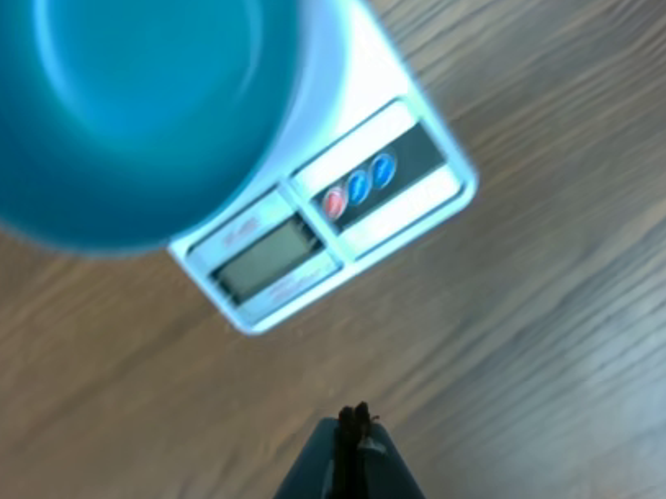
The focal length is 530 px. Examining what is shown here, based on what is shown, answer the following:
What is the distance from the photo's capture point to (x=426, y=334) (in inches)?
11.58

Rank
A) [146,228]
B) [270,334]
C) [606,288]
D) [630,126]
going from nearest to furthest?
[146,228], [630,126], [606,288], [270,334]

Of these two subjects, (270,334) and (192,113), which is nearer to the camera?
(192,113)

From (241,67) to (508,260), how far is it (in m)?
0.161

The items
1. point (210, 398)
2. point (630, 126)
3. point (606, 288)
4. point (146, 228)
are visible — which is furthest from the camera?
point (210, 398)

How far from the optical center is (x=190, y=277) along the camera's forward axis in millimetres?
316

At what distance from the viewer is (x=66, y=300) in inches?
13.36

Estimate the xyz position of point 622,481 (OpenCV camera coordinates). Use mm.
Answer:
(167, 134, 294)

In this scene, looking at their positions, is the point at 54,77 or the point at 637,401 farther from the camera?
the point at 637,401

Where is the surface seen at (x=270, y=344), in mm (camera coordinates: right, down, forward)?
(-36, 56, 317)

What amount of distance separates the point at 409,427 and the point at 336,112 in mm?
188

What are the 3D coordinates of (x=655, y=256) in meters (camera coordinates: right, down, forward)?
(0.161, 0.003, 0.256)

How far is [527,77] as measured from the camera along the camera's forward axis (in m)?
0.247

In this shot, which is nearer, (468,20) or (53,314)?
(468,20)

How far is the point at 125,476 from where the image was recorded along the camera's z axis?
0.373 m

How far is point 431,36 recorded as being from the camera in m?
0.250

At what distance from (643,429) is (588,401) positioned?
35mm

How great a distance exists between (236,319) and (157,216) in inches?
3.93

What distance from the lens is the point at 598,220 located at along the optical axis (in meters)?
0.258

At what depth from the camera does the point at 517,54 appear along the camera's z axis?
24.4 cm

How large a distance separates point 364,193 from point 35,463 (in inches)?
12.60

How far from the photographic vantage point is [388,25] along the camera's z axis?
253 mm

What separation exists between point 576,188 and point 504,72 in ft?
0.218
